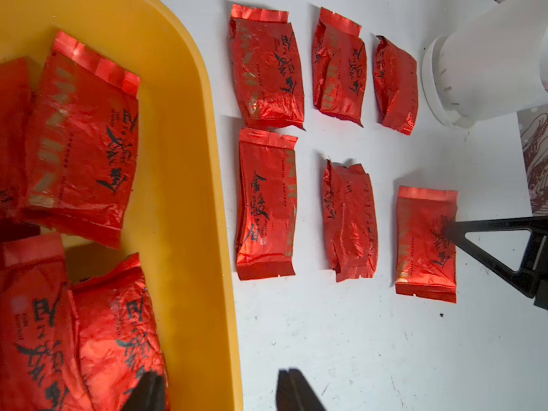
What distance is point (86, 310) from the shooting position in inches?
5.92

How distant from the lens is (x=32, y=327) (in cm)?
12.5

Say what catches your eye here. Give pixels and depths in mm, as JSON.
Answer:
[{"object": "white cup", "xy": [514, 45], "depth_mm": 365}, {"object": "yellow storage box", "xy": [207, 157], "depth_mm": 164}]

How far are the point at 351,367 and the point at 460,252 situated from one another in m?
0.233

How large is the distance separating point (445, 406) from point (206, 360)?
33.7 cm

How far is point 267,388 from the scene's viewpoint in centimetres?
24.7

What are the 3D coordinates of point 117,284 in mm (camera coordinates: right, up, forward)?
(-86, -40, 165)

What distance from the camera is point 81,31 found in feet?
0.522

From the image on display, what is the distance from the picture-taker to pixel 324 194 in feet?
0.974

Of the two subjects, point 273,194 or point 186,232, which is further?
point 273,194

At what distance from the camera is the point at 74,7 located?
147 mm

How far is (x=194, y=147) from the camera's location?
171 millimetres

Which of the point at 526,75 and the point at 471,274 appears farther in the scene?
the point at 471,274

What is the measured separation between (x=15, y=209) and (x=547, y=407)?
28.11 inches

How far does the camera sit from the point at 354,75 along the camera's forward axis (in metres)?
0.332

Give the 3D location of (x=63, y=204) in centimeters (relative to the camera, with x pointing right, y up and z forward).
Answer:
(-10.4, 0.0, 14.3)

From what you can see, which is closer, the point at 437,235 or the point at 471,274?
the point at 437,235

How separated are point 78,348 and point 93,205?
6.6cm
